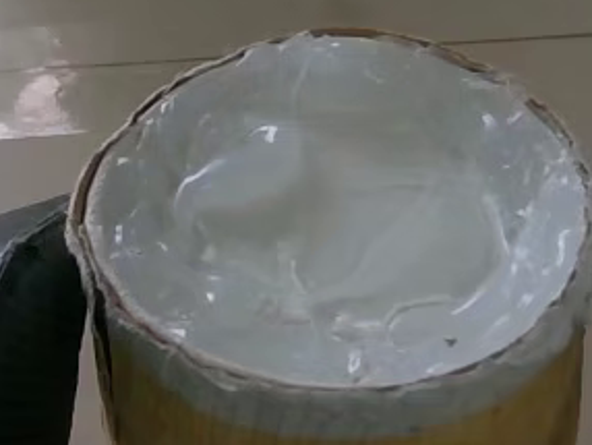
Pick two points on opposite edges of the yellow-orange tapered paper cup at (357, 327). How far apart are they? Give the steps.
Physical span ≈ 4.6 cm
Endpoints: (92, 327), (584, 327)
Apparent span = 584 − 92 = 492 px
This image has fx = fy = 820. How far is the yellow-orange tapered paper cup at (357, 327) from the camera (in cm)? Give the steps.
Distance from the camera = focal length × physical span / apparent span = 820 × 4.6 / 492 = 7.7 cm
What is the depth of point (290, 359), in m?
0.070
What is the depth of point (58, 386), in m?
0.085
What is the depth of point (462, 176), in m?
0.087
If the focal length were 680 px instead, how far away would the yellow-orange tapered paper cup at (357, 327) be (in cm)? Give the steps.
Distance from the camera = focal length × physical span / apparent span = 680 × 4.6 / 492 = 6.4 cm
